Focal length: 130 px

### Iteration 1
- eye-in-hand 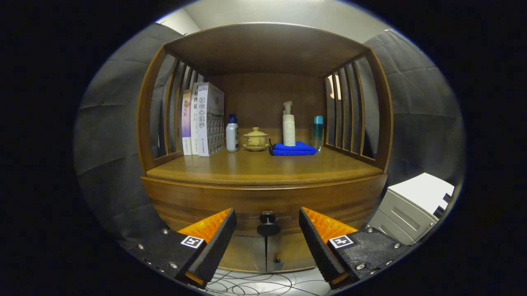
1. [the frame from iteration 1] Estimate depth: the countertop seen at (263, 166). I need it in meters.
roughly 0.291m

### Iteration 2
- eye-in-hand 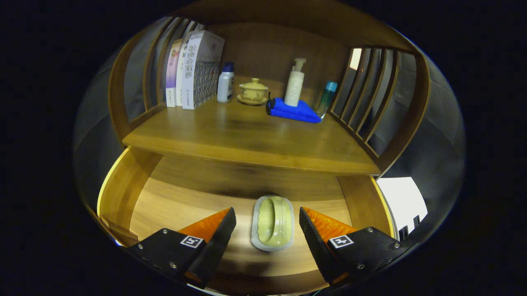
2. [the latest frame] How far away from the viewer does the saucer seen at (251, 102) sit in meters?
roughly 0.339m

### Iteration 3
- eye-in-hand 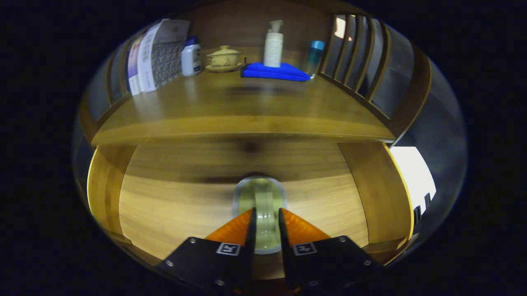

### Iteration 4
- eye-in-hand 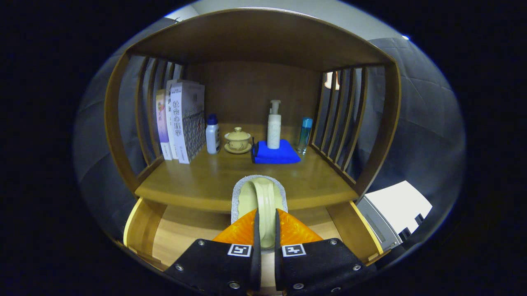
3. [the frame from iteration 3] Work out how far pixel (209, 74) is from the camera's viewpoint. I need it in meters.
roughly 0.227m

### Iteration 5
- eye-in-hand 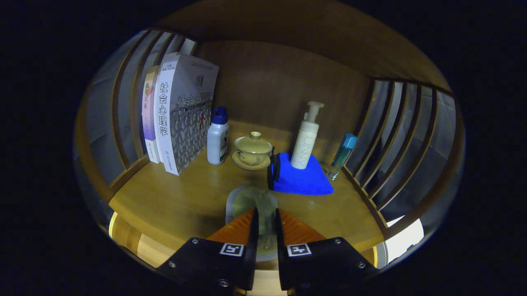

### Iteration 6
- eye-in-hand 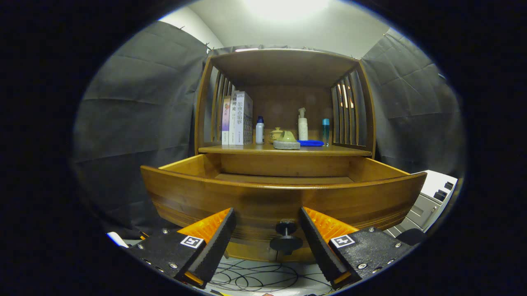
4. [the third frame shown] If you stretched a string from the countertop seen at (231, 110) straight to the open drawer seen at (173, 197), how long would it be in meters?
roughly 0.176m
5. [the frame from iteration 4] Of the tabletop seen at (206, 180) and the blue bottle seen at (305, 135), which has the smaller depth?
the tabletop
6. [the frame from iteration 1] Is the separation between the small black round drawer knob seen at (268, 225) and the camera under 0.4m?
yep
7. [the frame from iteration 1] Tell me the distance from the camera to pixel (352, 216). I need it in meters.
roughly 0.229m
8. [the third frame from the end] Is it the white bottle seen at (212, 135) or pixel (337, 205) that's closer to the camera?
pixel (337, 205)
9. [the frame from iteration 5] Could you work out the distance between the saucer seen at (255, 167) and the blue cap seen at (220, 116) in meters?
roughly 0.143m
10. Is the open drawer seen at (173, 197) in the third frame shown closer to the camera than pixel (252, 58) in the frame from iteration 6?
yep
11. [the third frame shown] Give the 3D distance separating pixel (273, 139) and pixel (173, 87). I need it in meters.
roughly 0.235m
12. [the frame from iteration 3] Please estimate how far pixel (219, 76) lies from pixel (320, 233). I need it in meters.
roughly 0.314m
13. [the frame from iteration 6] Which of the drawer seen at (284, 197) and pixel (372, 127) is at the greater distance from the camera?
pixel (372, 127)
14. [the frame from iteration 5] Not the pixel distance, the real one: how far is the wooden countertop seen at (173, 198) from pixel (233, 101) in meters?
roughly 0.290m
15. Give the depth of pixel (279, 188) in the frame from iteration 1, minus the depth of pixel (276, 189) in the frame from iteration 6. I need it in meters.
0.065m
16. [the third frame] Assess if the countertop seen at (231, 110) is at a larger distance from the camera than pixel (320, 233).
yep
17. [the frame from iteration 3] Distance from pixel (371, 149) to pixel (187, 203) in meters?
roughly 0.314m
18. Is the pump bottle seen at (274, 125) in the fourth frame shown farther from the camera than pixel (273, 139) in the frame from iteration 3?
yep
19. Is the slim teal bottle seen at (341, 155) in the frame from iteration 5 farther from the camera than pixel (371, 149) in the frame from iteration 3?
yep
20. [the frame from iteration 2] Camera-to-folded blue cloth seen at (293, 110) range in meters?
roughly 0.323m
